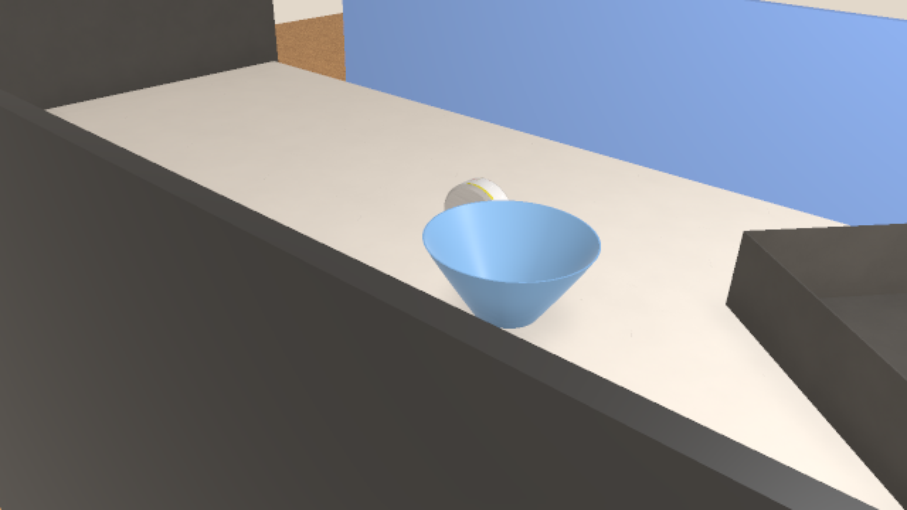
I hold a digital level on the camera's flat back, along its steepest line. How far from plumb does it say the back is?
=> 29°
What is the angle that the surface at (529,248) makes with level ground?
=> 58°
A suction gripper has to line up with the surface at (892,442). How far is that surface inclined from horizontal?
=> 90°
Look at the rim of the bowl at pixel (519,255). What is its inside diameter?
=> 175 mm
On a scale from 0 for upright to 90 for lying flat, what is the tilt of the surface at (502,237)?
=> 32°
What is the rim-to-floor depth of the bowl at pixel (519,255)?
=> 82 mm
